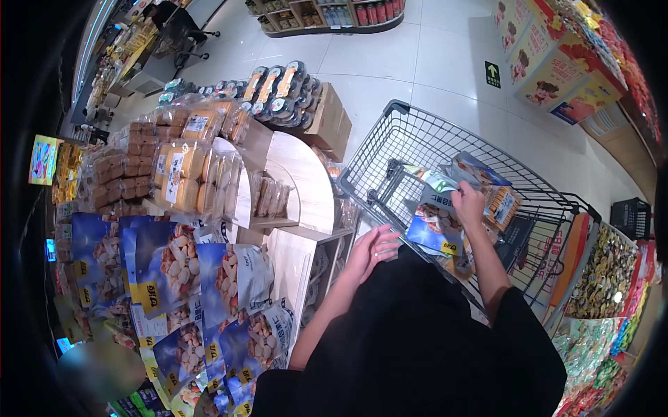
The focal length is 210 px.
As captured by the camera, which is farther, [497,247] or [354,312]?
[497,247]

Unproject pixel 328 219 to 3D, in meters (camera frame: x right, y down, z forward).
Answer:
(-0.061, 0.026, 0.850)

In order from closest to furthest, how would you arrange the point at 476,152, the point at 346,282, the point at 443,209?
the point at 346,282 < the point at 476,152 < the point at 443,209

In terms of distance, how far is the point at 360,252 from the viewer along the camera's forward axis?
0.43 m

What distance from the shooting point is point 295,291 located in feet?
2.20

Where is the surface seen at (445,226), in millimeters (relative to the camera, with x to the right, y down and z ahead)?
(379, 50, 734)

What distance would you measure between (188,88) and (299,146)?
84.5cm

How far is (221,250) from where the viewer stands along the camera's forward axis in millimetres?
468

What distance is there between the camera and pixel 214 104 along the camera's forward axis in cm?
60.1

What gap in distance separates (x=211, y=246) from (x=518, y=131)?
1789mm

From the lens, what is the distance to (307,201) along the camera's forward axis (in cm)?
86.9

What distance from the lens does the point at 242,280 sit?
52.5 centimetres

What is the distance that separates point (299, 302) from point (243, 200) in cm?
37.7

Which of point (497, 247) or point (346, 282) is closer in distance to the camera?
point (346, 282)

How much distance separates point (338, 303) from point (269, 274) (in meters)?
0.33

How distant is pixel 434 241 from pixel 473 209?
31.5cm

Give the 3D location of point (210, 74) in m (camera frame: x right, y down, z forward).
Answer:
(-1.319, -1.367, 1.469)

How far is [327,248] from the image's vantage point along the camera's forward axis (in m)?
0.98

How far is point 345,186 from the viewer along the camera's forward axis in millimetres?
658

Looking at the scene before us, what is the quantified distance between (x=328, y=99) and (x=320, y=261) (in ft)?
2.50

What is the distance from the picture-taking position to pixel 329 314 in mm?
403

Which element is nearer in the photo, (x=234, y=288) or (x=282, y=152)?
(x=234, y=288)

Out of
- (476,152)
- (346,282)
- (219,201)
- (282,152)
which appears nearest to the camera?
(346,282)
